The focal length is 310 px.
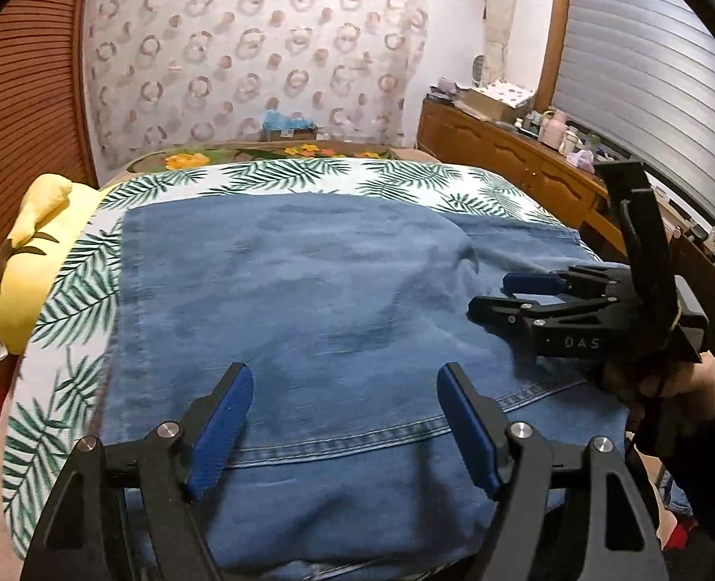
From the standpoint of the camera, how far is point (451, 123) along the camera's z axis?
1.776 meters

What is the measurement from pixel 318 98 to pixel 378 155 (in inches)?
33.08

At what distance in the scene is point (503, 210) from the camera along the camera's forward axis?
400 mm

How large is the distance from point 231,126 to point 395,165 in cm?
167.8

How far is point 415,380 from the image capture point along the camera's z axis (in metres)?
0.147

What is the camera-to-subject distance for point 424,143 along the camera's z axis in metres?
2.077

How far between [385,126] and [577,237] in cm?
197.6

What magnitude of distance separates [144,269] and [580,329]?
0.818ft

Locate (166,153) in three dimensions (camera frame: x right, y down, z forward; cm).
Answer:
(-80.6, -58.7, 104.0)

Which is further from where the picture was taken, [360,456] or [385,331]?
[385,331]

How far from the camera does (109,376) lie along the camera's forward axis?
0.130 m

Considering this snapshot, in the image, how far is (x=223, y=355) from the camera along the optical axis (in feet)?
0.472

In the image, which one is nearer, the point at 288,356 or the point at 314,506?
the point at 314,506

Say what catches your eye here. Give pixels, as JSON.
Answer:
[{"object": "bed", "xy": [77, 295]}]

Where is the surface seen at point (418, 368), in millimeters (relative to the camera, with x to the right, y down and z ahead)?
(31, 40, 154)

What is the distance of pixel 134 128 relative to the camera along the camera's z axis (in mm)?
1348

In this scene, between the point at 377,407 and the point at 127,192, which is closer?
the point at 377,407

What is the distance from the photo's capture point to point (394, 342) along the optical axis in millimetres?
166
